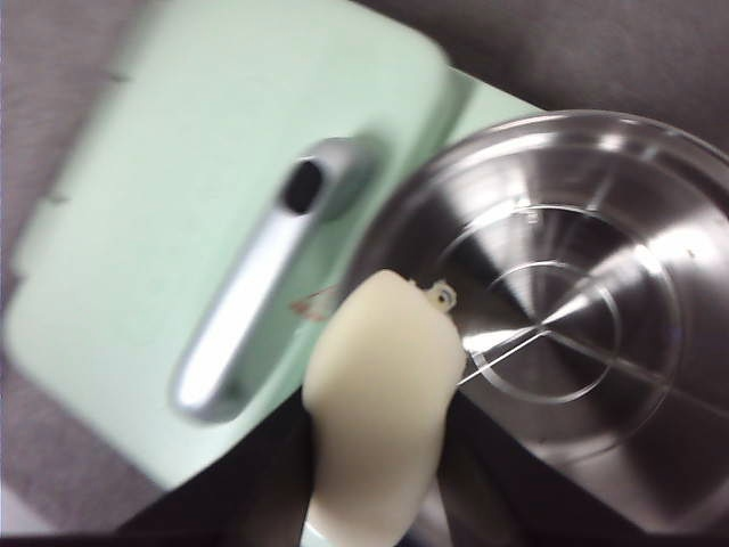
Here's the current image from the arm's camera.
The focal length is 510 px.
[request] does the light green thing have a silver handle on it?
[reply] yes, there's a silver handle on top of it.
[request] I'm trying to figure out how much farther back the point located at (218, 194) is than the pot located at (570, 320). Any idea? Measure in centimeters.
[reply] 4
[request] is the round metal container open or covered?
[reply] it's open, so you can see right down inside it.
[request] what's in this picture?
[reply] a wrist camera view of a pale, smooth object at the gripper, with a shiny round metal bowl or pot on the right and a mint green appliance-like thing with a silver handle on the left, all on a dark surface.
